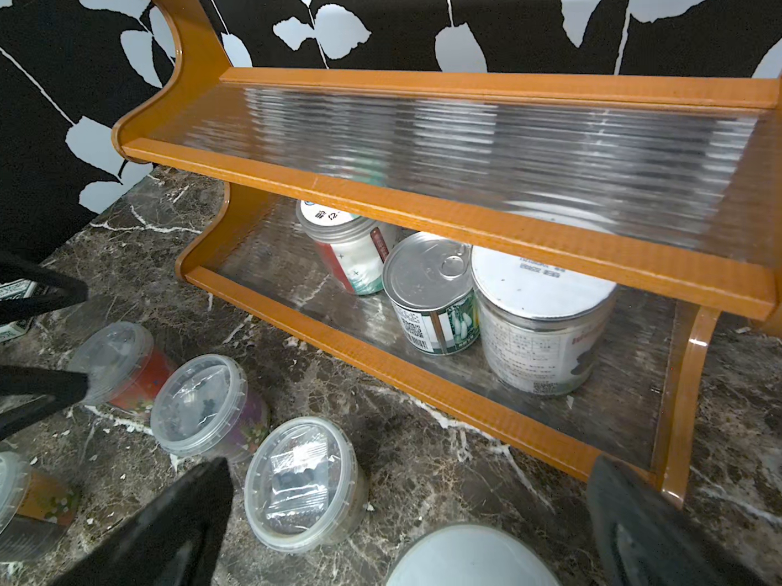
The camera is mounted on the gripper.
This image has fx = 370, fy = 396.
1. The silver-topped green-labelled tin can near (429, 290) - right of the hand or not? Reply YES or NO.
YES
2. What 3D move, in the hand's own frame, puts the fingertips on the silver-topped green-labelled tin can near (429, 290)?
right 1.6 cm, down 5.0 cm, forward 17.4 cm
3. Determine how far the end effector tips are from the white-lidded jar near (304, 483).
around 16.5 cm
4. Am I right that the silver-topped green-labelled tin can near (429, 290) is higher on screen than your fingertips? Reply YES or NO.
YES
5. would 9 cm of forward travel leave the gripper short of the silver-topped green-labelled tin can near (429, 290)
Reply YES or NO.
YES
